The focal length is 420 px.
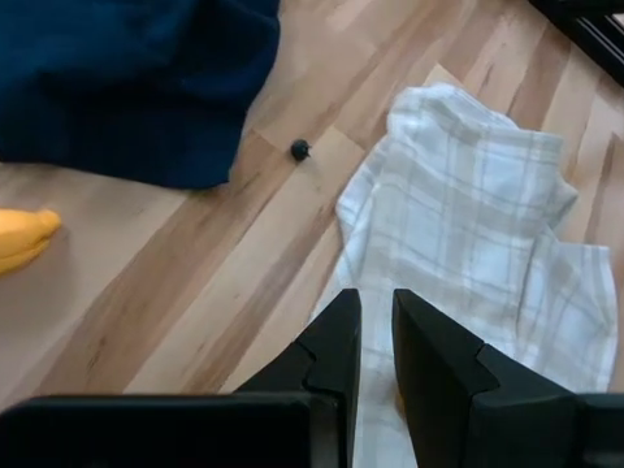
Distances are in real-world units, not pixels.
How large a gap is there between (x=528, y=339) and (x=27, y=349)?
0.331 meters

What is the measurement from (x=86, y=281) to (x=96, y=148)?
83 millimetres

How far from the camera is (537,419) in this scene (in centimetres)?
4.2

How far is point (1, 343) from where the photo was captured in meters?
0.224

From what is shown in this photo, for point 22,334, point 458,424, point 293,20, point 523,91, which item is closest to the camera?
point 458,424

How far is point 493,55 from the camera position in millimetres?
450

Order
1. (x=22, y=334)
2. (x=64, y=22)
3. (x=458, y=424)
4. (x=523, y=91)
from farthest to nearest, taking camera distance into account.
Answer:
(x=523, y=91) → (x=64, y=22) → (x=22, y=334) → (x=458, y=424)

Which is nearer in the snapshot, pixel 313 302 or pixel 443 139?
pixel 313 302

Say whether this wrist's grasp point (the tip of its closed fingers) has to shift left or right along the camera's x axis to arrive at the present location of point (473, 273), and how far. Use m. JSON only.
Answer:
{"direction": "right", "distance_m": 0.107}

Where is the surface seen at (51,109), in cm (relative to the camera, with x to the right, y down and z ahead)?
(-14.8, -7.1, 25.1)

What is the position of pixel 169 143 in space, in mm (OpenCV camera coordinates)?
(-92, -59, 283)

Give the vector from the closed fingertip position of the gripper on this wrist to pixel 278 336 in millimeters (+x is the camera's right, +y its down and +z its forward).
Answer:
(-39, 45, 161)

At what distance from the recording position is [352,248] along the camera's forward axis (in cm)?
29.0

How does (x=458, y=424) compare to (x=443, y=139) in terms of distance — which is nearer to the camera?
(x=458, y=424)

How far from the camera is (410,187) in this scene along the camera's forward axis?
307 mm

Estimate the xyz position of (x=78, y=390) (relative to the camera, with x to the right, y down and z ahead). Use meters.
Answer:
(-0.121, 0.082, 0.227)

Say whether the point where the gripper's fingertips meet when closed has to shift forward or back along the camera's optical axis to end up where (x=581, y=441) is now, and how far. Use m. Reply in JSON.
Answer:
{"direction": "back", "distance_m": 0.073}

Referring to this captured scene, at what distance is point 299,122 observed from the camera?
13.06 inches

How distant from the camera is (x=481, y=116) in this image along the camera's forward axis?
1.190ft

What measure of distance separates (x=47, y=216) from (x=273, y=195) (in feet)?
0.441

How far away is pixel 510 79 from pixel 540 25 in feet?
0.413

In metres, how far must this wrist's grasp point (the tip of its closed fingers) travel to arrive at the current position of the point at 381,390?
0.160

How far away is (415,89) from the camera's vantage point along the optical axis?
0.338m

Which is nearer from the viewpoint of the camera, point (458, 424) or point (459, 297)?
point (458, 424)

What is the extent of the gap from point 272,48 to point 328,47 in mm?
69

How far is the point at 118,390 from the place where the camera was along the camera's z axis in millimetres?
233

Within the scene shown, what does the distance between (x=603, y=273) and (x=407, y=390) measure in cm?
38.3
